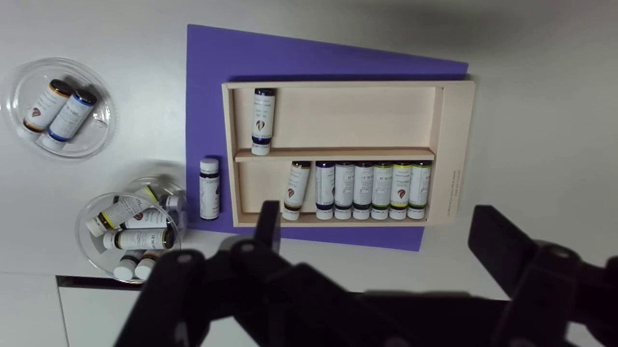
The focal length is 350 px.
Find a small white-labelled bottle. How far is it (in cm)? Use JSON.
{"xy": [209, 164], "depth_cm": 42.7}
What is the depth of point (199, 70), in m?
0.411
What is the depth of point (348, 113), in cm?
43.2
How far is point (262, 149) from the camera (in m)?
0.422
